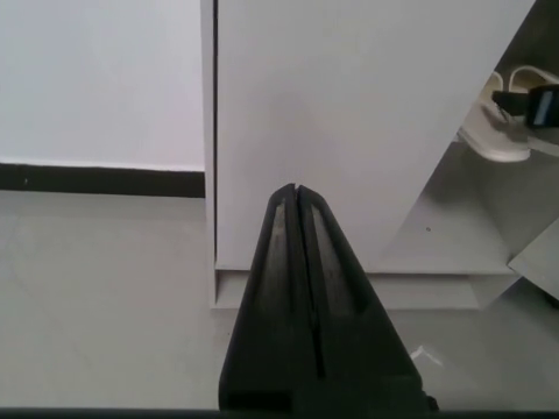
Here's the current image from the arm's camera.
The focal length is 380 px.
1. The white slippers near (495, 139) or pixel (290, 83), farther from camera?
Farther: the white slippers near (495, 139)
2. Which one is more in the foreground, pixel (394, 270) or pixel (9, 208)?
Pixel (394, 270).
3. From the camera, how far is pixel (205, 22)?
12.5 inches.
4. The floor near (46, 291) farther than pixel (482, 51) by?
12.6 inches farther.
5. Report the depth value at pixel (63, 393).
That's 23.0 inches.
